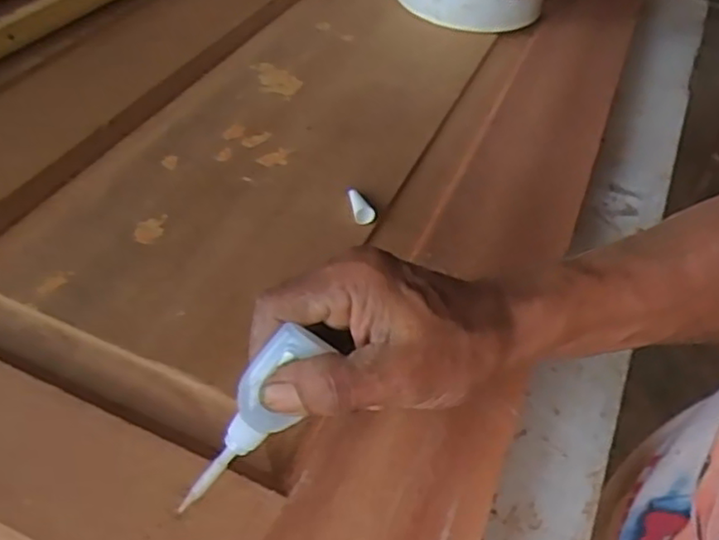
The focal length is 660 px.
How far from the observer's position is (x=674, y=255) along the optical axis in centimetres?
34.3

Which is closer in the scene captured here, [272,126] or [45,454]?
[45,454]

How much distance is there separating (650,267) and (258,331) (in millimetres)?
202

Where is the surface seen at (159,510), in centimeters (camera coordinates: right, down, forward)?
(-9.8, 11.8, 32.3)

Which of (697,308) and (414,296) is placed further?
(697,308)

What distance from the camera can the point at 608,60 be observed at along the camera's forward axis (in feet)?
2.344

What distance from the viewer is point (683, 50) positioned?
31.07 inches

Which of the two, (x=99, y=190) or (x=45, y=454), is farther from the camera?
(x=99, y=190)

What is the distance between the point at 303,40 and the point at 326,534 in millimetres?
495

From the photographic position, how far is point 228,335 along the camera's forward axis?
15.82 inches

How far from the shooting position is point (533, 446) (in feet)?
1.340

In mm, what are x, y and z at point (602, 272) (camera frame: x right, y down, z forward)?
(124, 1, 336)

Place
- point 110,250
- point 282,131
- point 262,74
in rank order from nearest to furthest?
point 110,250 → point 282,131 → point 262,74

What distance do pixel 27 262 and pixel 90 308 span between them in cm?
6.3

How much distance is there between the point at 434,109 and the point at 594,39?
0.262m

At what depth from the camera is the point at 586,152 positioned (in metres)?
0.587

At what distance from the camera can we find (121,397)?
14.87 inches

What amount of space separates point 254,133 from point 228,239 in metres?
0.128

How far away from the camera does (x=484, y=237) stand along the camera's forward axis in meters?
0.485

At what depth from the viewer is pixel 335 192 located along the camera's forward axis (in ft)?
1.661

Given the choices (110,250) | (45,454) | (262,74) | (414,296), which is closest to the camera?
(414,296)

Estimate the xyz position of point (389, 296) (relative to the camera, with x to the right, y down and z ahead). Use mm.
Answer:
(14, 12, 296)

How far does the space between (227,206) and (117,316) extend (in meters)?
0.121
